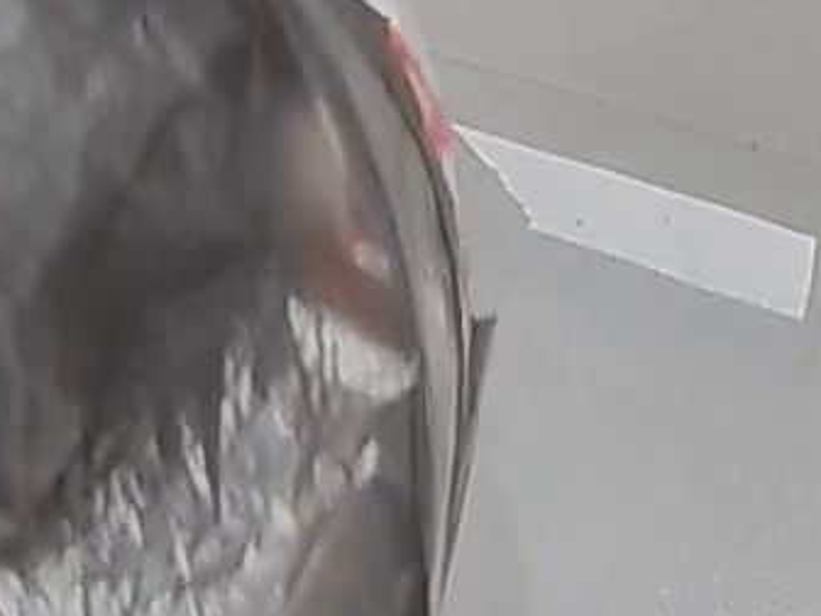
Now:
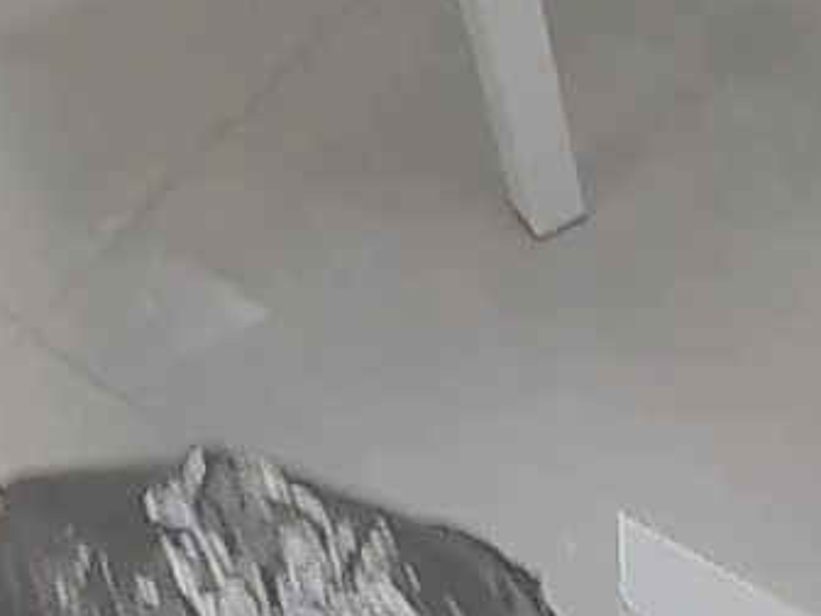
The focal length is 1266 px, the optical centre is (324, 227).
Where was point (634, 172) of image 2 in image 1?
out of view
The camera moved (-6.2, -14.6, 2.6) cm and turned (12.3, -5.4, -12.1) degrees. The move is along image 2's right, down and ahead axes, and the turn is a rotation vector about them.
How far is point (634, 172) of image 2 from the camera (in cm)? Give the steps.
Match in image 1: out of view, so can't triangulate
Estimated depth ≈ 59.0 cm
